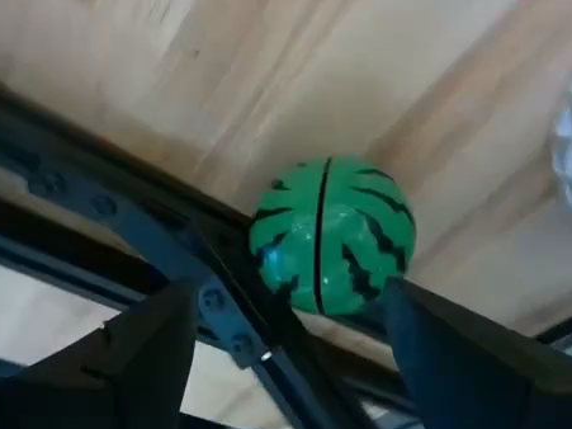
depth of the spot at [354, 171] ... 14.6 centimeters
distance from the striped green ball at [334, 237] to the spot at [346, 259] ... 0.8 centimeters
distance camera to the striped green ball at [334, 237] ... 13.5 centimeters
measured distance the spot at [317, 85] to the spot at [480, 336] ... 10.9 centimeters
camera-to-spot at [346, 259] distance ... 13.5 centimeters
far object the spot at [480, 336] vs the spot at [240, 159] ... the spot at [240, 159]
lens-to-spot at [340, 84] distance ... 15.5 centimeters
